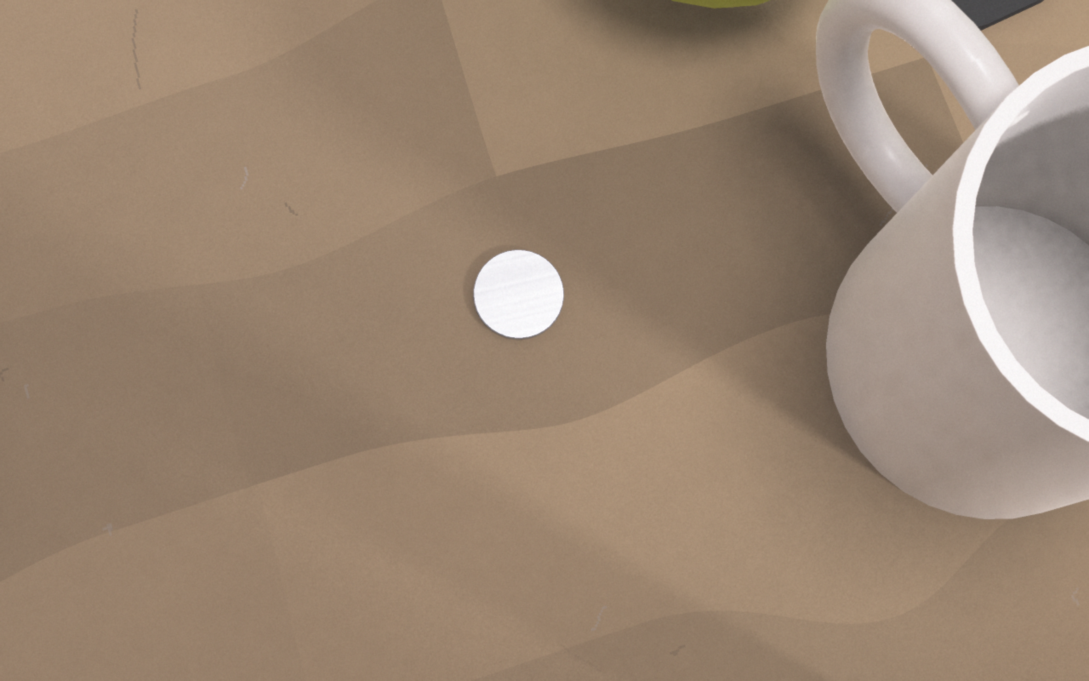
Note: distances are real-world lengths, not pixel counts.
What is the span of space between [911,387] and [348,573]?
4.71 inches

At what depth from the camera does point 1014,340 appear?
39.5 cm

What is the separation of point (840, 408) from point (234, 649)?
13.1cm

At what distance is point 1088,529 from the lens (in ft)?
1.291

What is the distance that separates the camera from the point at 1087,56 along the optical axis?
303mm

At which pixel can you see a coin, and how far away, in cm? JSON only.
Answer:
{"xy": [518, 294], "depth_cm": 39.4}

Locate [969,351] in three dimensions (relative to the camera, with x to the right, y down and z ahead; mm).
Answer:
(66, 2, 301)

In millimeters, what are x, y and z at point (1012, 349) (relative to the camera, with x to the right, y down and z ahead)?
(96, 2, 395)

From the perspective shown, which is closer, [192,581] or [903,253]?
[903,253]

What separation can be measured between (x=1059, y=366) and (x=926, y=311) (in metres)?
0.091

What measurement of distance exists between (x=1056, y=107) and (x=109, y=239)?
189 millimetres

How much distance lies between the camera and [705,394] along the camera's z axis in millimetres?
395

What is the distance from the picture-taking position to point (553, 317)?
394mm

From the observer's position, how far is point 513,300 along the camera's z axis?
0.394 m

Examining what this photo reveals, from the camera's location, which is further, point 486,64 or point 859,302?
point 486,64

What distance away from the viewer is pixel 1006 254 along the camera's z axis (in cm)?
39.9

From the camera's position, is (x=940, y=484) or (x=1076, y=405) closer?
(x=940, y=484)

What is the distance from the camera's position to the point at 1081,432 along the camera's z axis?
11.50 inches
